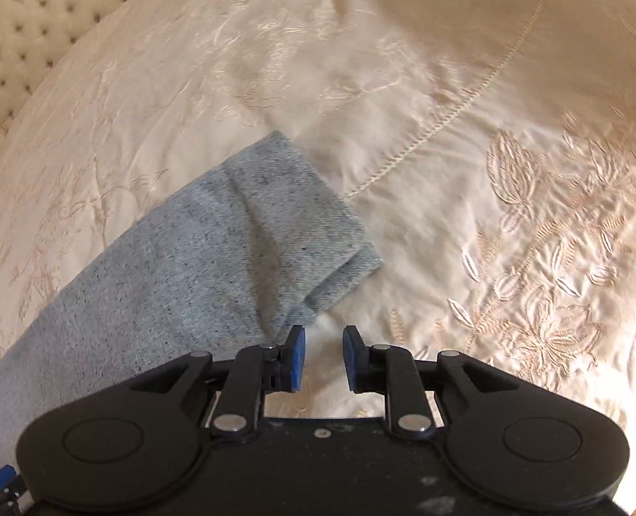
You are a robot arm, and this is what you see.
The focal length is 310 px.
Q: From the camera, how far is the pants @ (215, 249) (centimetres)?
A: 18.1
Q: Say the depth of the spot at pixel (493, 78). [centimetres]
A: 18.6
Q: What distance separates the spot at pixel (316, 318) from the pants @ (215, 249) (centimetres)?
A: 7.4
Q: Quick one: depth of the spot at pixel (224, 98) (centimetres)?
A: 27.4
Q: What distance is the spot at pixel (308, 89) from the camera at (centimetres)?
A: 24.5
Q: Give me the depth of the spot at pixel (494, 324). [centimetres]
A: 13.5
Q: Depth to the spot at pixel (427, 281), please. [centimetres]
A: 15.5
